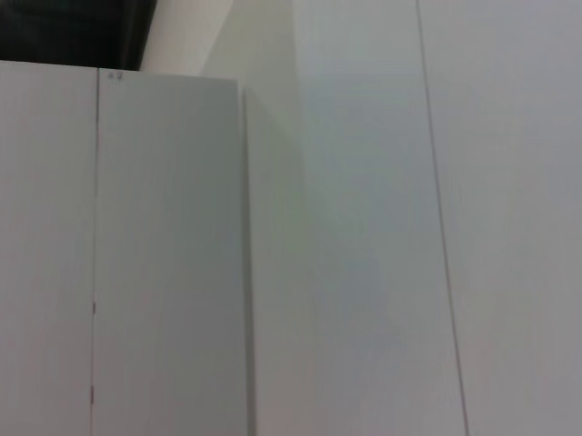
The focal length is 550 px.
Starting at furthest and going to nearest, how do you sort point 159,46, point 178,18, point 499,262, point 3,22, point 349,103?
point 3,22 > point 159,46 > point 178,18 > point 349,103 > point 499,262

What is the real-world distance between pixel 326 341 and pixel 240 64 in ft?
3.131

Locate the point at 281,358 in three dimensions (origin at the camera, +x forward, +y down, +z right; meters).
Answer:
(1.252, 0.313, -0.036)

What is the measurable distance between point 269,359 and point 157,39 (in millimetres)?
2309

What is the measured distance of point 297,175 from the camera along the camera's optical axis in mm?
1185

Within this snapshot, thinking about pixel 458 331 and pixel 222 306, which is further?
pixel 222 306

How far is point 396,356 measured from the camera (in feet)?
2.501

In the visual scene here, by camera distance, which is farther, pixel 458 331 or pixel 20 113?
pixel 20 113

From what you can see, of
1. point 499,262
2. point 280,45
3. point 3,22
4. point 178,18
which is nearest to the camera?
point 499,262

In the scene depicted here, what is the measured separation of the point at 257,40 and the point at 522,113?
103.4cm

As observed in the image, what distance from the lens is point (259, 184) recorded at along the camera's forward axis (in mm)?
1438

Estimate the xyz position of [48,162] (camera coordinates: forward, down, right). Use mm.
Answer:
(1417, -149, -634)

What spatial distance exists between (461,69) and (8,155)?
118.4cm

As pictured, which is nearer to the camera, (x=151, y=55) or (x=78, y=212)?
(x=78, y=212)

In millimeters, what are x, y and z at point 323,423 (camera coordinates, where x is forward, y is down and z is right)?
(971, 357, 45)

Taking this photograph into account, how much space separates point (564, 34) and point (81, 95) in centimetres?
127.4

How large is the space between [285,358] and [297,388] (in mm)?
91

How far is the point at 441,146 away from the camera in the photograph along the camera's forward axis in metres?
0.677

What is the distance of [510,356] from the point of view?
1.874 feet

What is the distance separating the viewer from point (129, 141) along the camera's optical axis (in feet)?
4.861

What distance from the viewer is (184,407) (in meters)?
1.375

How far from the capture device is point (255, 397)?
4.655ft

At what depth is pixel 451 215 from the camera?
2.165 ft
